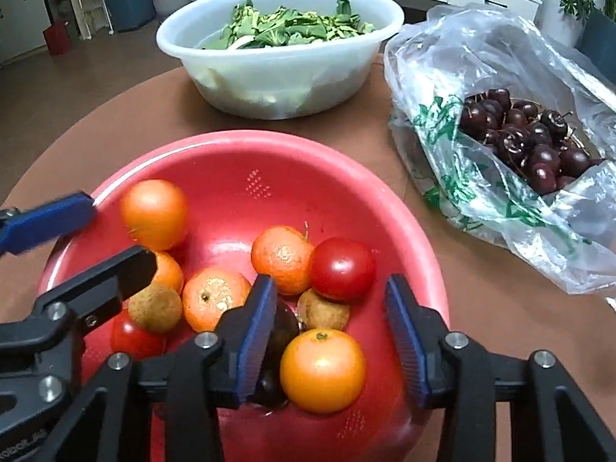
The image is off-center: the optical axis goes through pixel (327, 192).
**Estimate the offset from the camera to the red colander in mm, expressed along x right, y down, z forward.**
(-50, -12, 175)

